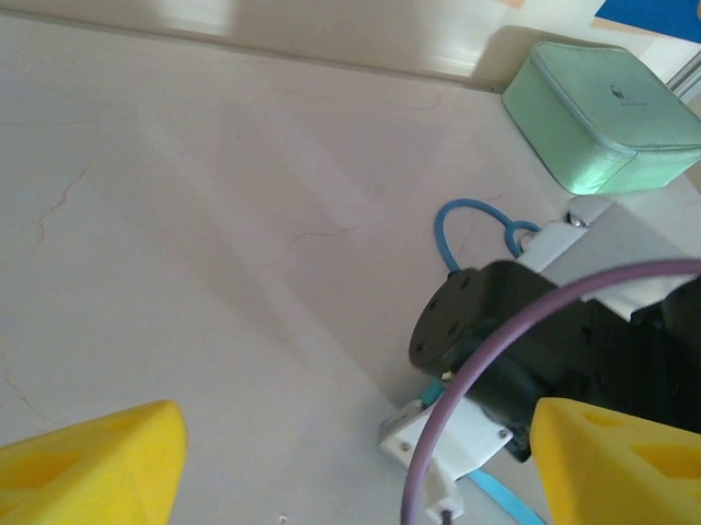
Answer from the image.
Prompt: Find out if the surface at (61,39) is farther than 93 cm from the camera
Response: No.

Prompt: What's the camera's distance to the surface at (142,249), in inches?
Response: 14.9

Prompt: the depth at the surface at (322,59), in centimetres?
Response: 63.4

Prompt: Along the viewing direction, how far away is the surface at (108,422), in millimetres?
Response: 80

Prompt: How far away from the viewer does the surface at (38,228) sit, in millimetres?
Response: 361

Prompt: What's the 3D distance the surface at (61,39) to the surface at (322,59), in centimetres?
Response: 32.7

